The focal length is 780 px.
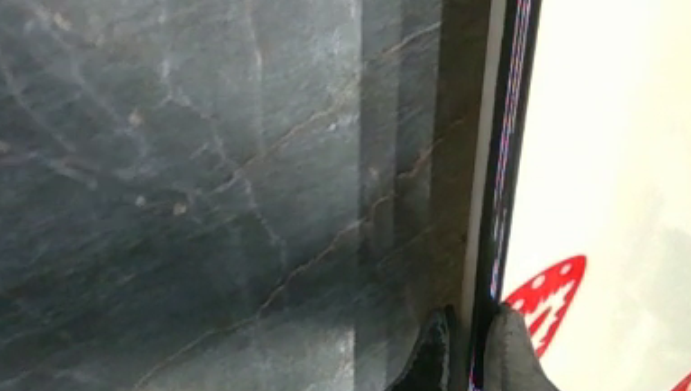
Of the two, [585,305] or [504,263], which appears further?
[585,305]

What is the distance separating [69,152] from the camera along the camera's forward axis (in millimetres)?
99

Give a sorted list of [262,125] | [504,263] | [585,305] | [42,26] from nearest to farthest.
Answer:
[42,26] → [262,125] → [504,263] → [585,305]

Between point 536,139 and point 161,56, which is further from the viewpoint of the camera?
point 536,139

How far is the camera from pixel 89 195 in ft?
0.337

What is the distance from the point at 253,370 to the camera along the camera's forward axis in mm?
131

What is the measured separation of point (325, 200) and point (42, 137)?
0.142ft

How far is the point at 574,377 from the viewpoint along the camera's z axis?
0.651 feet

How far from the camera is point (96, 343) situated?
4.42 inches

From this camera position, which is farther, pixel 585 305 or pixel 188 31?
pixel 585 305

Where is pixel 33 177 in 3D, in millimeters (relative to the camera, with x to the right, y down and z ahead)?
(-35, -2, 98)

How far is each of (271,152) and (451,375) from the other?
0.041 meters

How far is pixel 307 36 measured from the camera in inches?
4.39

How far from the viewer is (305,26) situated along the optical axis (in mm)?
111

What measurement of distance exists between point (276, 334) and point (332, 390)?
2.1 centimetres

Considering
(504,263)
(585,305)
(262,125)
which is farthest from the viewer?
(585,305)

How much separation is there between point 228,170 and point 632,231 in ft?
0.378

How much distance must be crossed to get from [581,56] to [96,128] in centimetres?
8.8

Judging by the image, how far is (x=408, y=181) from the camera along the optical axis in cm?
13.5

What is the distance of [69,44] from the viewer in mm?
94

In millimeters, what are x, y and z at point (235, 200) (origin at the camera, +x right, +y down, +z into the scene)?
(-15, 1, 116)

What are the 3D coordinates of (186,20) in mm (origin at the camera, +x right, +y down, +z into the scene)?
(-19, -21, 101)

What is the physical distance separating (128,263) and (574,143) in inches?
3.53
